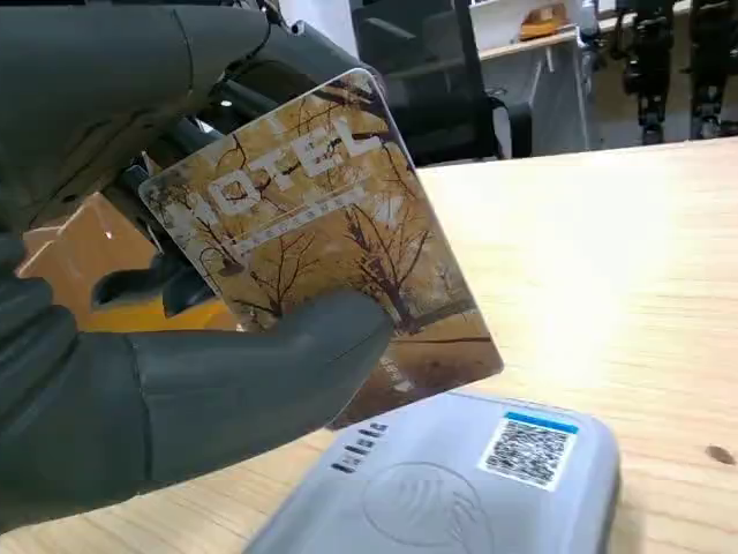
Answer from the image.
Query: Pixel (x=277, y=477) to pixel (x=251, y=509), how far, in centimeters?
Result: roughly 1.6 cm
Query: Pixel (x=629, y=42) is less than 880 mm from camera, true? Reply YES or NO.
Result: NO
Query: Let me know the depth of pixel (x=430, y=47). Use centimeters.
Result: roughly 144.9 cm
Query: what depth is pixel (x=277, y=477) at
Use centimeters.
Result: roughly 19.9 cm
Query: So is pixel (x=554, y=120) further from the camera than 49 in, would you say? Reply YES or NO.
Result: YES
